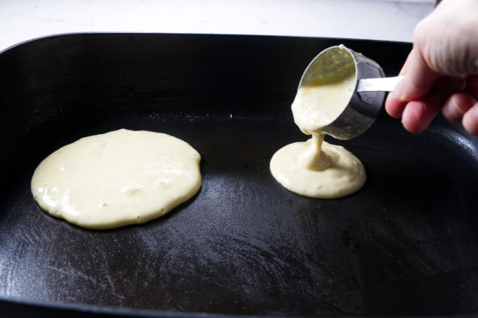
- check: width of the metal measuring cup at x=362, y=90 < 100 mm?
[A] No [B] Yes
- B
- Give me the depth of the pale yellow batter at x=117, y=178.
[A] 264 mm [B] 158 mm [C] 439 mm
- C
- Figure out the length of the pale yellow batter at x=117, y=178.
[A] 217 mm [B] 61 mm [C] 115 mm [D] 409 mm
- C
